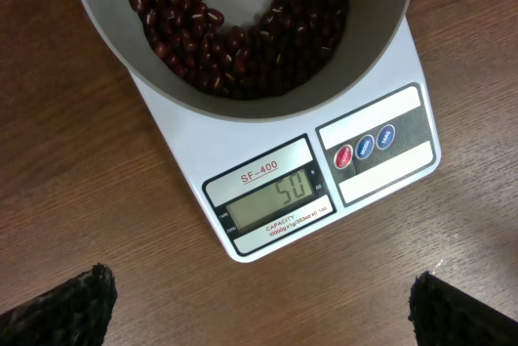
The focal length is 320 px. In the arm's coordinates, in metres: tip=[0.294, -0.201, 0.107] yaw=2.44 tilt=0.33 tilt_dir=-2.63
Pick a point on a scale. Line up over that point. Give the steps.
Scale: at (282, 175)
Where the gripper would land: (248, 208)
Gap right in the image: about 0.021 m
Gap up in the image: about 0.020 m
Image right, in the arm's axes = (cos(yaw), sin(yaw)) = (cos(2.44), sin(2.44)) = (-0.764, 0.645)
Image up, in the arm's axes = (-sin(yaw), cos(yaw)) = (-0.645, -0.764)
Move = gap right * image right + gap up * image up = 0.021 * (-0.764, 0.645) + 0.020 * (-0.645, -0.764) = (-0.029, -0.002) m
Goal = tip + move = (0.294, -0.201) + (-0.029, -0.002) = (0.265, -0.203) m
Distance to move = sqrt((-0.029)^2 + (-0.002)^2) = 0.029 m
Lined up to begin with (within 0.02 m)? 0.029 >= 0.02, so no
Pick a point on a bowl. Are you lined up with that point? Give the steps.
Bowl: at (376, 15)
Where the gripper would land: (248, 208)
Gap right in the image: about 0.053 m
Gap up in the image: about 0.097 m
Image right, in the arm's axes = (cos(yaw), sin(yaw)) = (cos(2.44), sin(2.44)) = (-0.764, 0.645)
Image up, in the arm's axes = (-sin(yaw), cos(yaw)) = (-0.645, -0.764)
Move = gap right * image right + gap up * image up = 0.053 * (-0.764, 0.645) + 0.097 * (-0.645, -0.764) = (-0.103, -0.040) m
Goal = tip + move = (0.294, -0.201) + (-0.103, -0.040) = (0.191, -0.241) m
Distance to move = sqrt((-0.103)^2 + (-0.040)^2) = 0.110 m
Lined up (within 0.02 m)? 0.110 >= 0.02, so no
